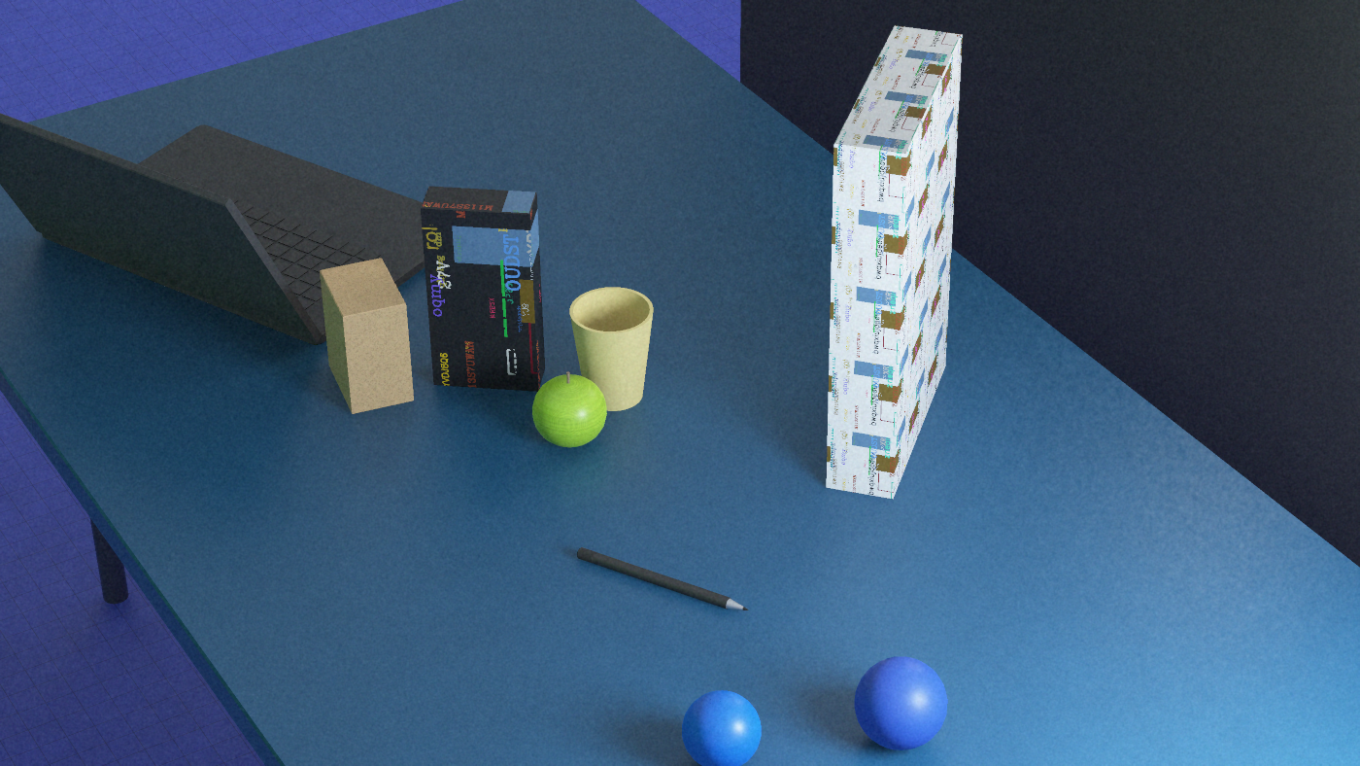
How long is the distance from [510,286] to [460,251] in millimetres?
51

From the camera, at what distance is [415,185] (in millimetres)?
2698

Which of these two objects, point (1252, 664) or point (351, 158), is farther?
point (351, 158)

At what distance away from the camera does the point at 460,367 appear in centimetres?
241.4

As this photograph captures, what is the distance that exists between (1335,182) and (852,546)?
0.541 m

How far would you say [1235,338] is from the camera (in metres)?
2.601

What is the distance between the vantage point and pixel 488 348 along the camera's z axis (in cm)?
239.9

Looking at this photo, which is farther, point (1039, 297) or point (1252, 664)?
point (1039, 297)

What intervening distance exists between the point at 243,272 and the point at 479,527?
333 mm

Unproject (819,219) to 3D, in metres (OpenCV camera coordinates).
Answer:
(0.129, -0.152, 2.640)

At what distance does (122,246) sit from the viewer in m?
2.530

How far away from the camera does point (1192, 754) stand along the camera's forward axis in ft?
6.696

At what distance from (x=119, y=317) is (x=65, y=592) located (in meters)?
0.730

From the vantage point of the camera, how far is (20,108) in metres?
4.053

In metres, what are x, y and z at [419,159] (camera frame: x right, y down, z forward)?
(-0.251, -0.215, 2.736)

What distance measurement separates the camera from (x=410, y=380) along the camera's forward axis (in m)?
2.396

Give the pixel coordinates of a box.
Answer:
(891,259)

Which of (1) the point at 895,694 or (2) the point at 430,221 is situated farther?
(2) the point at 430,221
